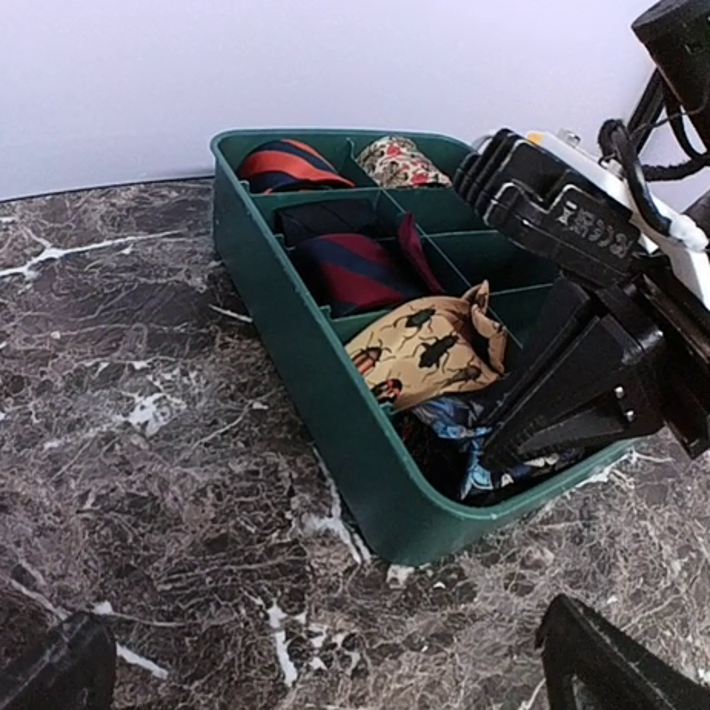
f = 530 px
Q1. how to center the jaws on the tan patterned coil at (400,160)? left or right, up or down, how much
A1. Shift 59 mm to the right and 74 mm up.

Q2. What is the distance between the camera and the tan patterned coil at (400,160)?
A2. It's roughly 383 mm from the lens.

